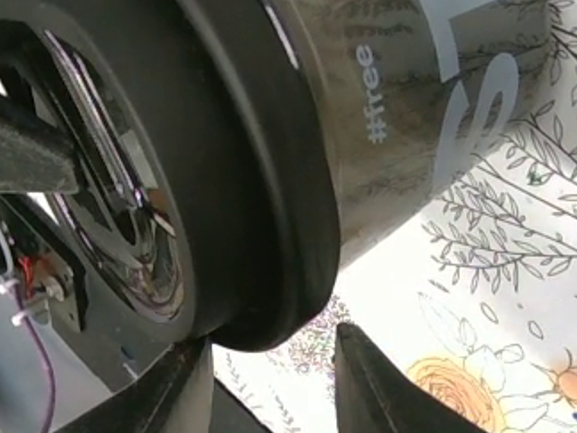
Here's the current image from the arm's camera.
point <332, 173> distance to camera:
0.107 m
distant one of point <89, 25>, point <0, 72>:
Point <0, 72>
straight-line distance point <6, 236> to point <79, 141>:
0.401 m
sensor-to-point <6, 236> distance:
0.498 m
